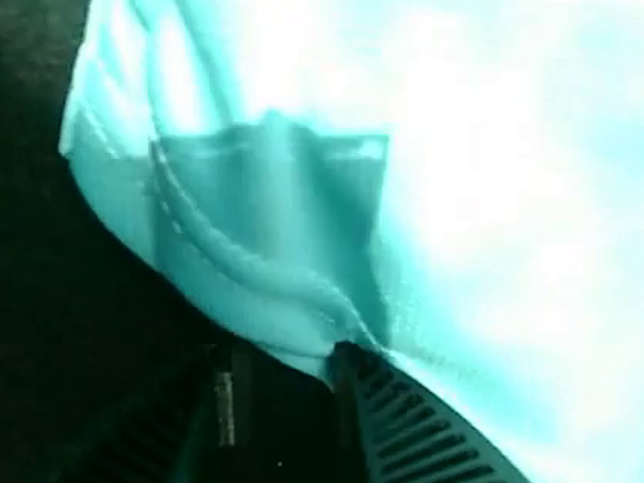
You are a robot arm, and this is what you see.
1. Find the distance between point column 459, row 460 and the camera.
Its depth is about 97 millimetres.
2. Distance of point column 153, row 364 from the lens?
It's about 130 millimetres away.
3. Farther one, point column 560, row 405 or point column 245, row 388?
Point column 560, row 405 is more distant.
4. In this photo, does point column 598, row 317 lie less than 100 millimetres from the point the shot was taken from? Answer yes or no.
No.
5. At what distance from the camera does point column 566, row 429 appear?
That's 147 millimetres.
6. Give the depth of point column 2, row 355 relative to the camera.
Its depth is about 128 millimetres.
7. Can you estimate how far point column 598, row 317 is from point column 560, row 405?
It comes to 20 millimetres.
